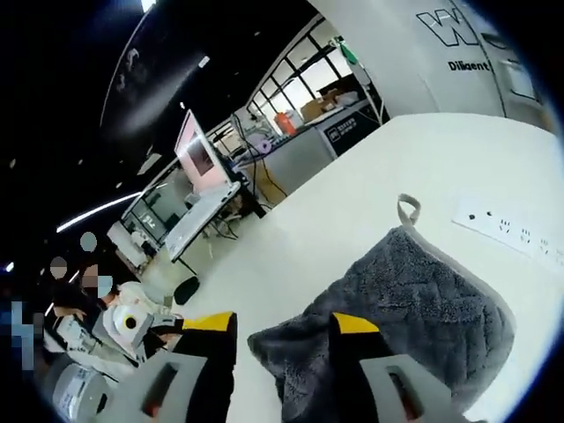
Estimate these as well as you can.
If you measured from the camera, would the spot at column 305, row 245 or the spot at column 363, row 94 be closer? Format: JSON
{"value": "spot at column 305, row 245"}

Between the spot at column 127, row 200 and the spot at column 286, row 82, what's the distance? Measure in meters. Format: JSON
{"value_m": 5.84}

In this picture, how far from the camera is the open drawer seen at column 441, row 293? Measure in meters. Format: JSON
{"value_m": null}

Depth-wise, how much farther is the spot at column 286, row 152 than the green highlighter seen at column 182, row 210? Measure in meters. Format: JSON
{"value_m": null}

